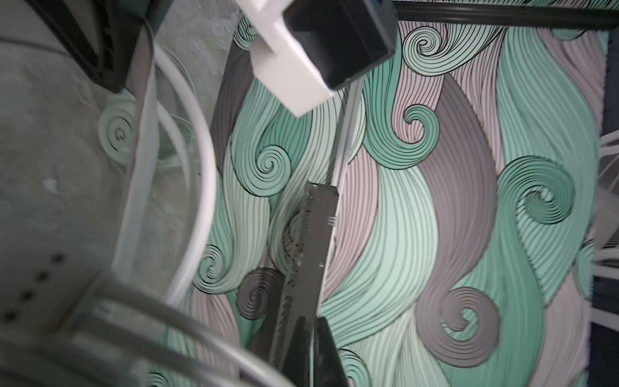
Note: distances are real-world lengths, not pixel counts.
straight-line distance the spot at (431, 325) to the spot at (283, 90) - 61.3 centimetres.
estimated depth of the spot at (583, 360) - 48.9 centimetres.
more distant: the spot at (305, 48) or the spot at (552, 96) - The spot at (552, 96).
the spot at (283, 90) depth (from camera) - 9.3 centimetres.
viewer distance to the spot at (515, 128) - 57.7 centimetres.
viewer distance to the spot at (429, 131) - 60.8 centimetres.
